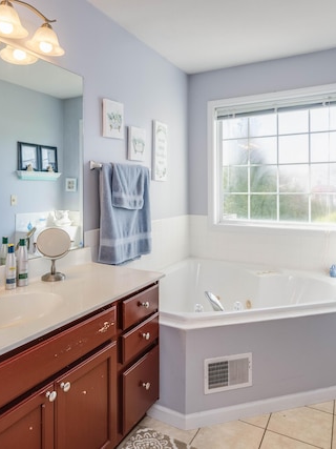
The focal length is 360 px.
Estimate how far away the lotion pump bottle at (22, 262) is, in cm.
169.8
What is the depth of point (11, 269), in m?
1.647
